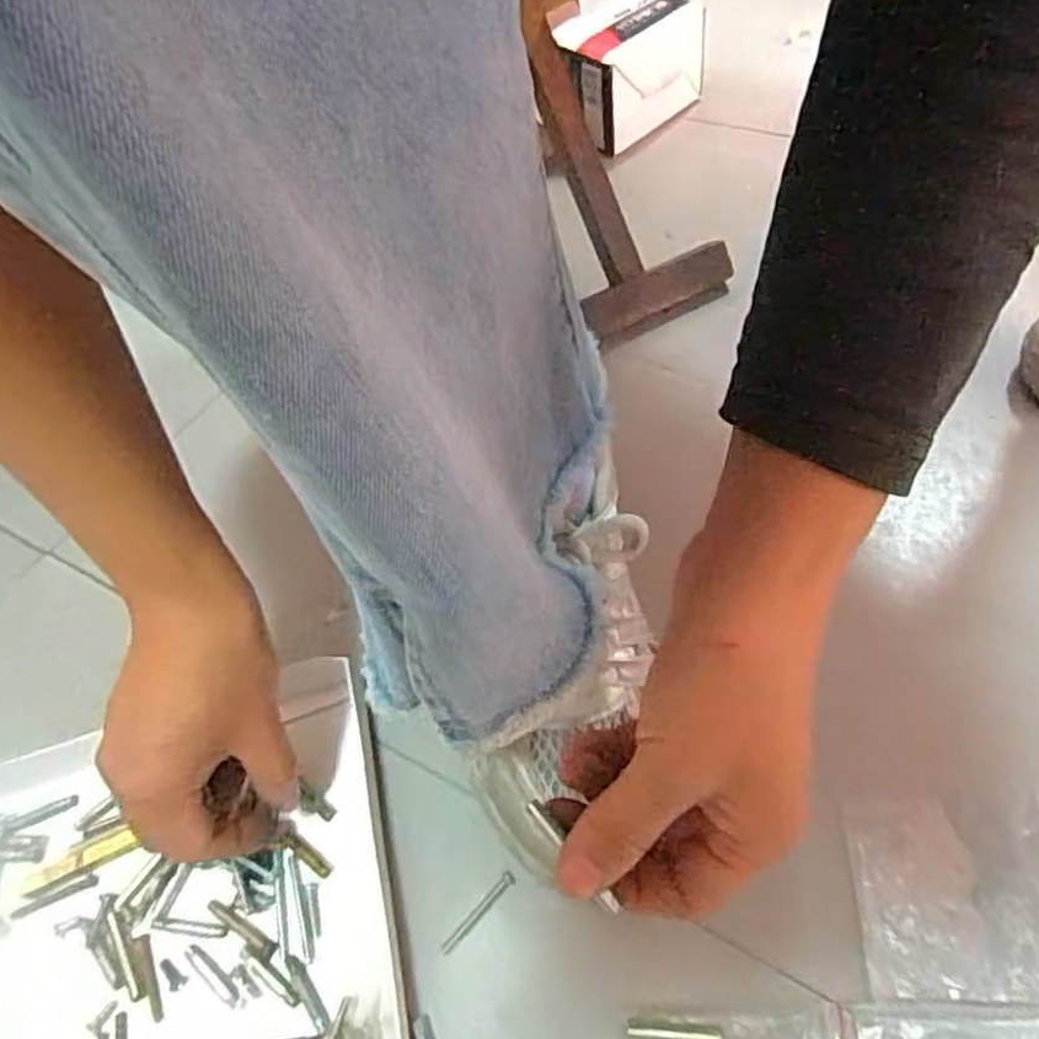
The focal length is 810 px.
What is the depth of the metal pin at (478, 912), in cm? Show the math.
Edge pixels: (513, 873), (442, 954)
True size ≈ 4.5 cm
Size in the image = √((513 - 442)² + (954 - 873)²) = 108 px
Depth = focal length · true size / size in the image = 810 · 4.5 / 108 = 33.8 cm
